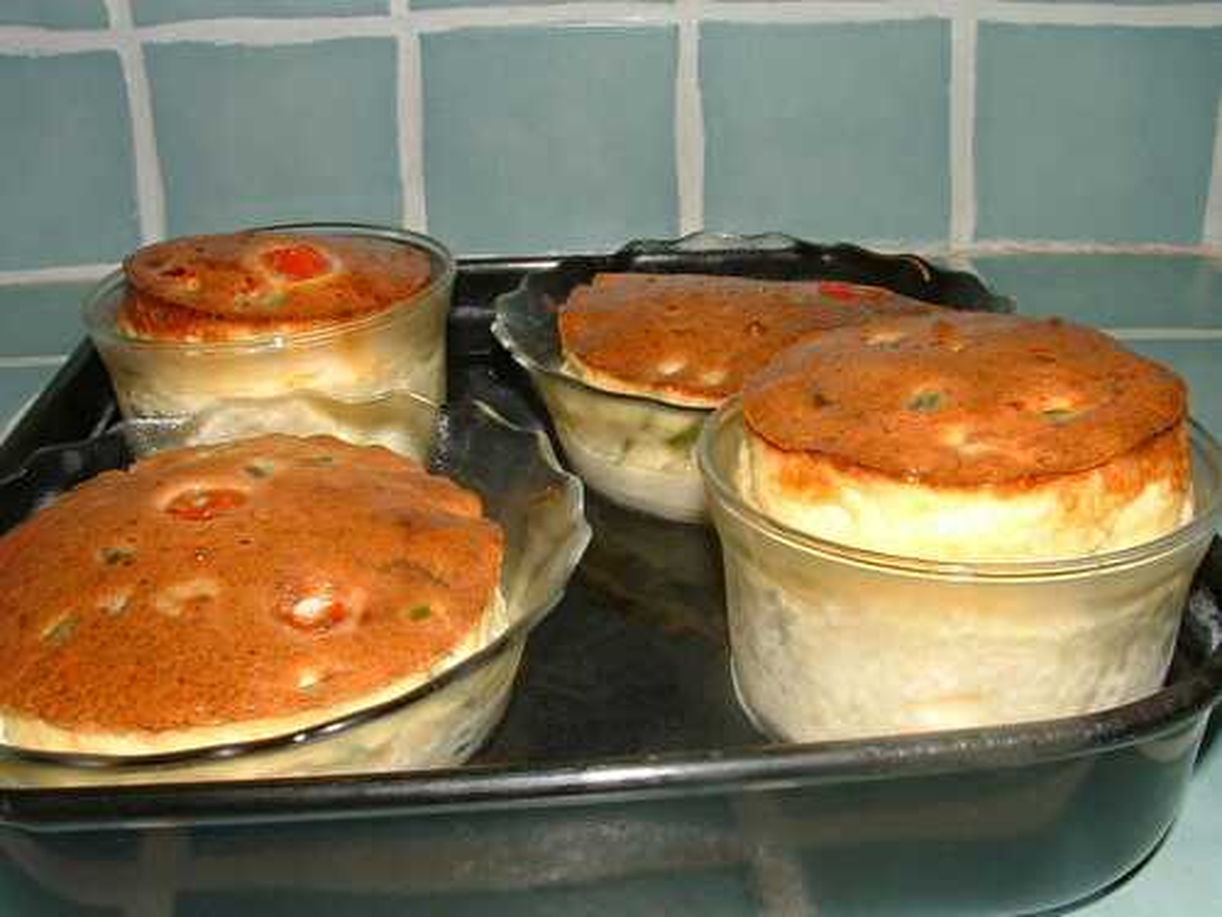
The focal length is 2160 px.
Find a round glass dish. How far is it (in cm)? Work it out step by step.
Position in the image: (648, 424)
Endpoints: (551, 409), (971, 277)
Size in pixels = √((971 - 551)² + (409 - 277)²) = 440 px
Physical size ≈ 11.5 cm
Depth = focal length · physical size / size in pixels = 2160 · 11.5 / 440 = 56.5 cm
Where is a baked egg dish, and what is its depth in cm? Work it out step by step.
Position in the image: (670, 368)
Endpoints: (558, 421), (925, 304)
Size in pixels = √((925 - 558)² + (421 - 304)²) = 385 px
Physical size ≈ 9.9 cm
Depth = focal length · physical size / size in pixels = 2160 · 9.9 / 385 = 55.5 cm
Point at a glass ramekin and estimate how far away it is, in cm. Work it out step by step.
Position in the image: (284, 355)
Endpoints: (108, 370), (441, 326)
Size in pixels = √((441 - 108)² + (370 - 326)²) = 336 px
Physical size ≈ 8.7 cm
Depth = focal length · physical size / size in pixels = 2160 · 8.7 / 336 = 55.9 cm
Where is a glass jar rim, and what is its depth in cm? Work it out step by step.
Position in the image: (277, 341)
Endpoints: (91, 336), (453, 262)
Size in pixels = √((453 - 91)² + (336 - 262)²) = 369 px
Physical size ≈ 9.9 cm
Depth = focal length · physical size / size in pixels = 2160 · 9.9 / 369 = 58.0 cm
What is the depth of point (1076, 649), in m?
0.438
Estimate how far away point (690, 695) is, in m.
0.492
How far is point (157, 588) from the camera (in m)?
0.467
